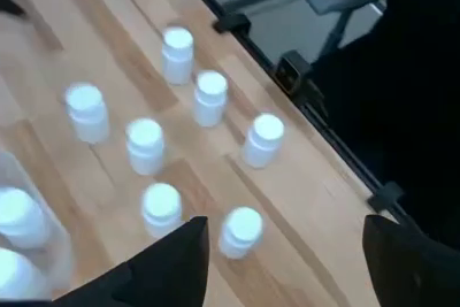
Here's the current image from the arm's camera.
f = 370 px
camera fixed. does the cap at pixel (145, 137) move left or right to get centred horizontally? Right
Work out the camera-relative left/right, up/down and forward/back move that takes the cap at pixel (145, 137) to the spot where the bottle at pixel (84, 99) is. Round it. Left by 7 centimeters, up by 4 centimeters, forward by 1 centimeter
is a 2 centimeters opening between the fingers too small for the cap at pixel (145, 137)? Yes
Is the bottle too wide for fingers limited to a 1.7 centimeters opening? Yes
